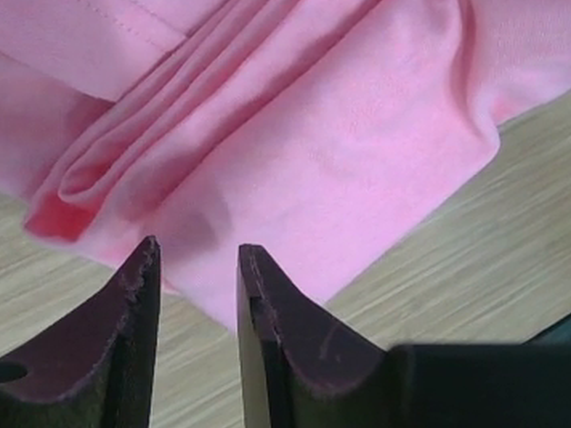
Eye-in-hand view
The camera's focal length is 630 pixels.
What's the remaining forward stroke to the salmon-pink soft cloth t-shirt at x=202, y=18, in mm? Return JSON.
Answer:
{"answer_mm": 47}
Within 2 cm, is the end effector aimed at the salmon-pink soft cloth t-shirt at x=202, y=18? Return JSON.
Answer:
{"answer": false}
